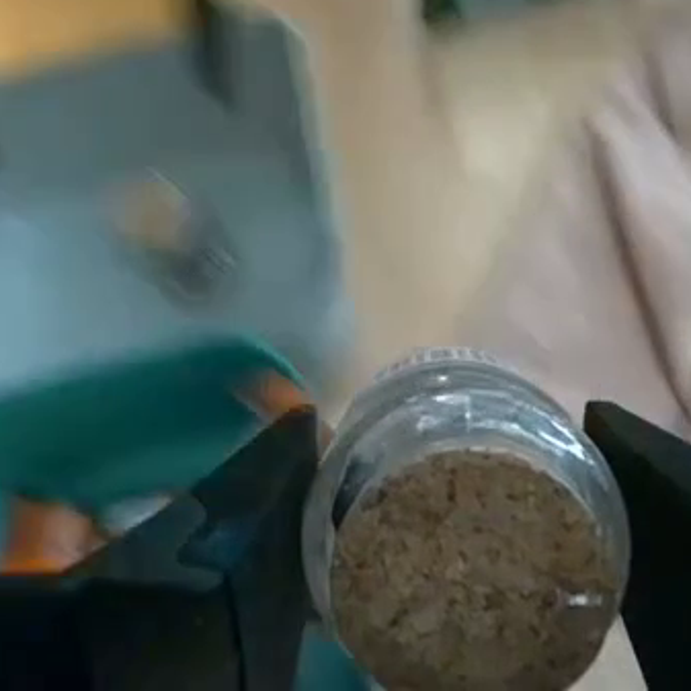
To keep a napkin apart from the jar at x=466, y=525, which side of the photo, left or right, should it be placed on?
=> left
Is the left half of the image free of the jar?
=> yes
